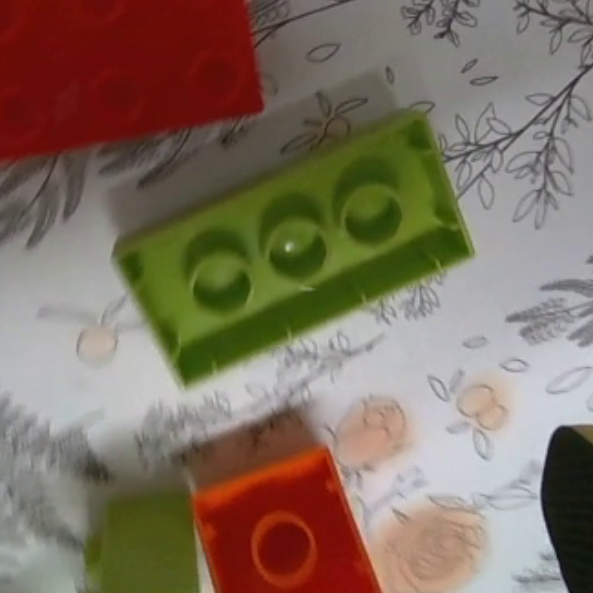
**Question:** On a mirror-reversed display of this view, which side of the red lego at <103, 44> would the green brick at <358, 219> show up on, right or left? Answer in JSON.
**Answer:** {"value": "left"}

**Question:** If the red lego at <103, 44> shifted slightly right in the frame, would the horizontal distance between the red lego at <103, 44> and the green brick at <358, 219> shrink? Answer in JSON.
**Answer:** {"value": "yes"}

